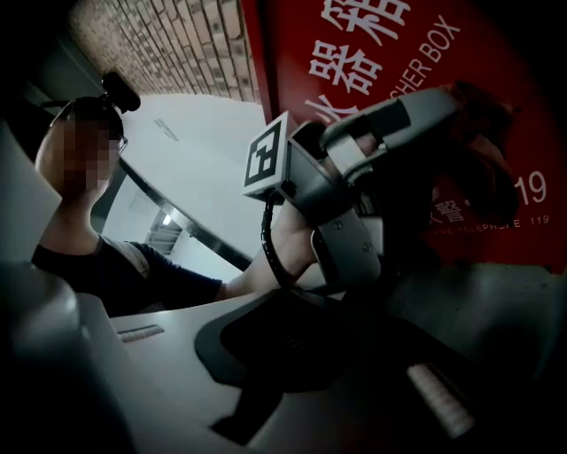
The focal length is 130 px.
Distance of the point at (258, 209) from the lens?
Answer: 527mm
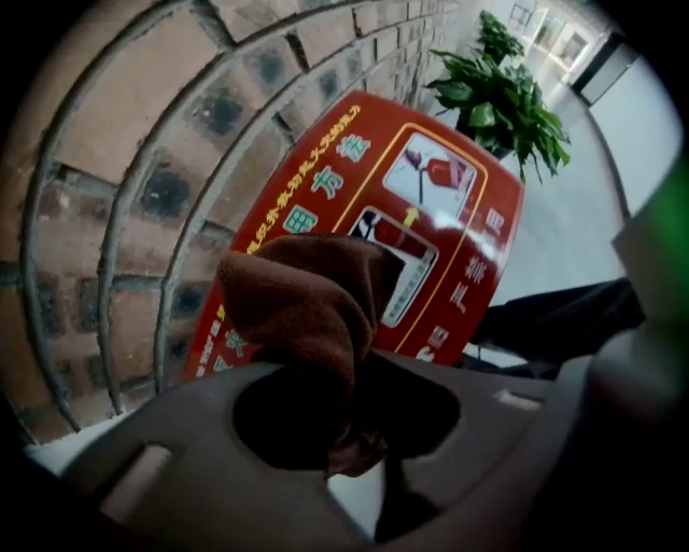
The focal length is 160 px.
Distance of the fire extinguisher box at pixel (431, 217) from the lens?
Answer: 103mm
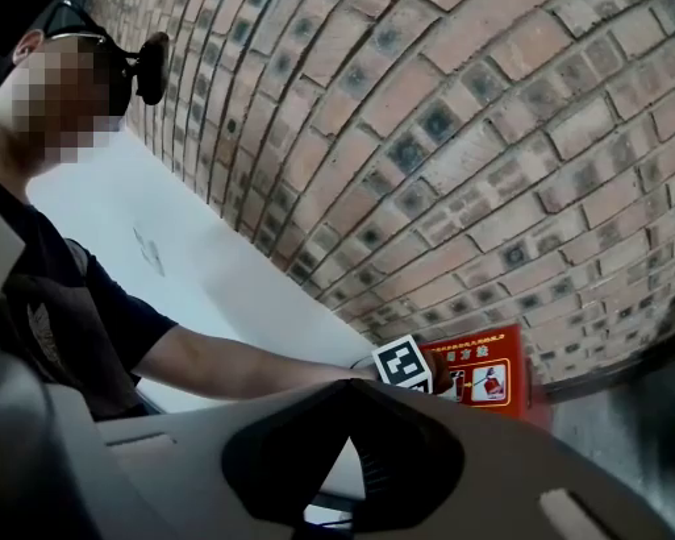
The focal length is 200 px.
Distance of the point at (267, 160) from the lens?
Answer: 361mm
